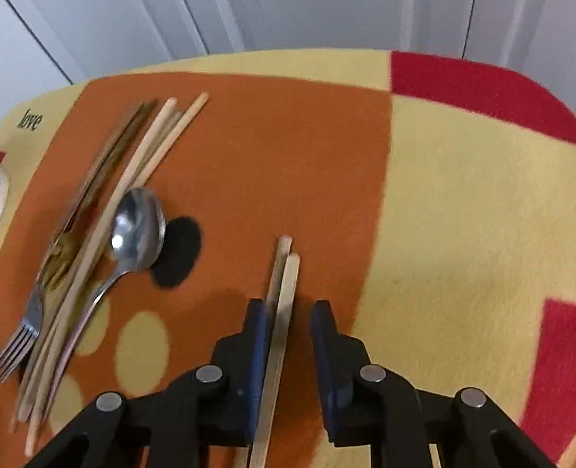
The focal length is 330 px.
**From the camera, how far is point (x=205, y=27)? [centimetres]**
About 47.9 cm.

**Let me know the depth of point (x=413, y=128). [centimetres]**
About 15.6 cm.

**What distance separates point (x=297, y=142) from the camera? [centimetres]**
About 16.5 cm.

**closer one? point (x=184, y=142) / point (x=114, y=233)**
Point (x=114, y=233).

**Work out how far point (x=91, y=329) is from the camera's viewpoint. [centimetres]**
About 14.6 cm.

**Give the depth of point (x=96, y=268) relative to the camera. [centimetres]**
About 15.9 cm.

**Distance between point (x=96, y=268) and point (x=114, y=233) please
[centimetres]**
About 3.4 cm.

